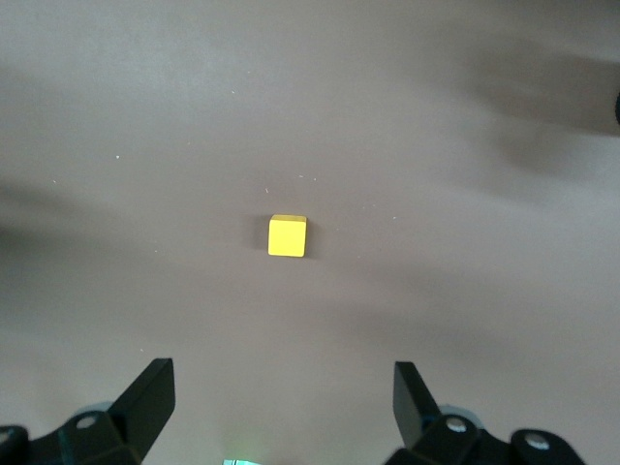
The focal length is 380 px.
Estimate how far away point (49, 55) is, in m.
0.508
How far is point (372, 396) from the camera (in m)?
0.629
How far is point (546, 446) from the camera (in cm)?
9.2
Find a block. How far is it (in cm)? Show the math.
Location: (288, 235)
Opposite edges: (269, 234), (306, 236)
Apparent span = sqrt((306 - 269)^2 + (236 - 234)^2) = 37 px
Physical span: about 5.2 cm
Distance from the camera = focal length * physical span / apparent span = 380 * 5.2 / 37 = 53.4 cm
